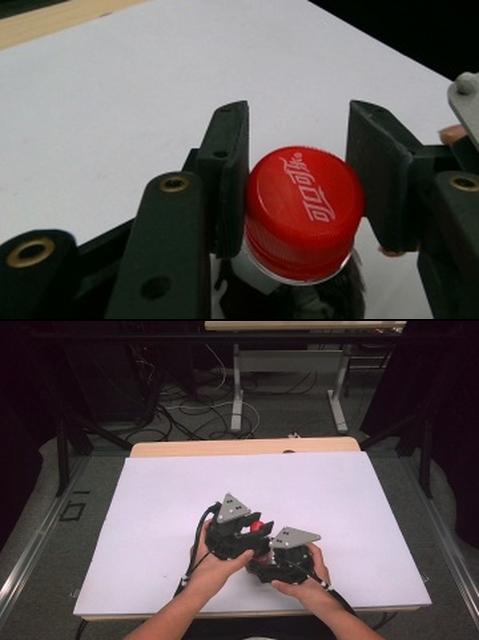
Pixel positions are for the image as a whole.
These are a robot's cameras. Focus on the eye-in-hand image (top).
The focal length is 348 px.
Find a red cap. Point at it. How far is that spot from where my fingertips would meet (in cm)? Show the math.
Where the fingertips would meet: at (305, 133), depth ≈ 11.2 cm
Red cap: at (304, 208), depth ≈ 8.2 cm
Forward = object depth − fingertip depth = 8.2 − 11.2 = -3.0 cm
Right of the fingertips ≈ -0.3 cm
Down from the fingertips ≈ 1.7 cm
Total distance = √(forward² + right² + down²) = √((-3.0)² + (-0.3)² + 1.7²) = 3.5 cm
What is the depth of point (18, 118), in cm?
32.3
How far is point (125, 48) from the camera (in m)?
0.410
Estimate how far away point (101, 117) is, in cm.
33.7
